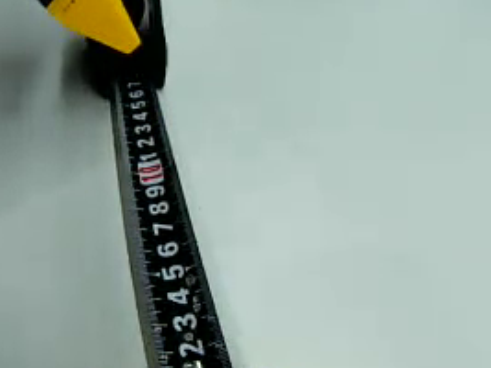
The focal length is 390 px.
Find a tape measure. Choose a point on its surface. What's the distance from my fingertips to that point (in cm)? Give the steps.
Where the fingertips would meet: pixel (218, 365), depth: about 12.5 cm
Tape measure: pixel (175, 306), depth: about 12.8 cm
Forward = object depth - fingertip depth = 12.8 - 12.5 = 0.3 cm
Right of the fingertips: about -1.5 cm
Down from the fingertips: about -2.2 cm
Straight-line distance = sqrt(forward^2 + right^2 + down^2) = sqrt(0.3^2 + (-1.5)^2 + (-2.2)^2) = 2.7 cm
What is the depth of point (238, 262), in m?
0.16
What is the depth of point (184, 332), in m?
0.12
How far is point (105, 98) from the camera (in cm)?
22.7
